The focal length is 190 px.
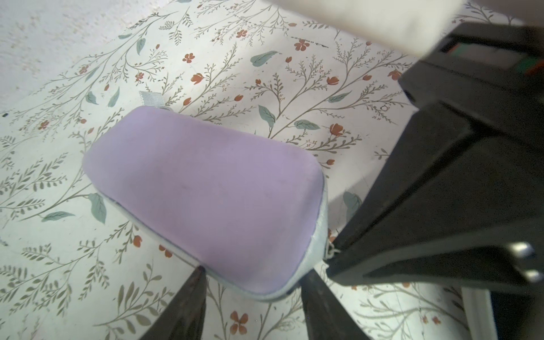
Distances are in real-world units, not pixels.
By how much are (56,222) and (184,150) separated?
0.173 metres

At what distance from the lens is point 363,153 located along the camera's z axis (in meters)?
0.150

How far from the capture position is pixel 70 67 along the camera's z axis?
294mm

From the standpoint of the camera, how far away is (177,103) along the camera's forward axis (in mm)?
216

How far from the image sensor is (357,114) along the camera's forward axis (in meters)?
0.163

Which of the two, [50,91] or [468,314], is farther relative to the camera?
[50,91]

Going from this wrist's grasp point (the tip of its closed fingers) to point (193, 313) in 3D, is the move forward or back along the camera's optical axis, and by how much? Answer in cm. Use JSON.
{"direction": "back", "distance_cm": 2.2}

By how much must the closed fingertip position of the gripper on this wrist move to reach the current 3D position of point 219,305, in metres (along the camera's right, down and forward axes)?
(-0.028, 0.040, 0.039)

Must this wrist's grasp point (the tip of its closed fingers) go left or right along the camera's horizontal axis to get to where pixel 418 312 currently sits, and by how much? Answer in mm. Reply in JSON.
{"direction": "right", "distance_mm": 93}

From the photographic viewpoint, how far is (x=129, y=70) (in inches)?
10.14

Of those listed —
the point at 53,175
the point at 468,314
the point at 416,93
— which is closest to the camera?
the point at 416,93

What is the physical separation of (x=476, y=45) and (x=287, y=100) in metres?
0.133

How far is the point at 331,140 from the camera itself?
0.524 ft

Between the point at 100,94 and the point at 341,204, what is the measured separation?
317 millimetres

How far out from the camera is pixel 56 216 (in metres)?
0.195

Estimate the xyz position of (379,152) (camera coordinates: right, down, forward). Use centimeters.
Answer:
(9.4, -1.2, 14.8)

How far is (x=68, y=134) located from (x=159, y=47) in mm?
156

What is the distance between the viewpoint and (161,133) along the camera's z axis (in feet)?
0.497

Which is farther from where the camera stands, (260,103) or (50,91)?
(50,91)

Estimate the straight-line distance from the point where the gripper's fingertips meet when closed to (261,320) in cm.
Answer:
5.4

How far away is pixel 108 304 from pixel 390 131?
0.848 feet

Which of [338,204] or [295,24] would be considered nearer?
[338,204]

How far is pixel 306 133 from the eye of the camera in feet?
0.549

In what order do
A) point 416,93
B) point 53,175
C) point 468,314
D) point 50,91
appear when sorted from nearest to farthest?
1. point 416,93
2. point 468,314
3. point 53,175
4. point 50,91

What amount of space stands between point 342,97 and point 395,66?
0.180 ft

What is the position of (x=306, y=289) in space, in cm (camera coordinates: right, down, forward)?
(2.1, 5.1, 8.5)

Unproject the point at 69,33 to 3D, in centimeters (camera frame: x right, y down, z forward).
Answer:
(-28.2, -19.0, 28.3)
